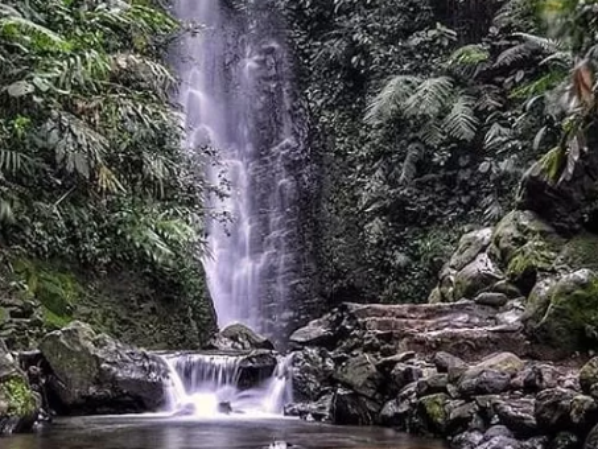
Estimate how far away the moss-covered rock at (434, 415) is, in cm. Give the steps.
Edges: (436, 393), (436, 431)
Physical span ≈ 27.5 cm
Span in the image = 431 − 393 = 38 px
Focal length ≈ 900 px
Depth = focal length × physical span / span in the image = 900 × 27.5 / 38 = 651.3 cm
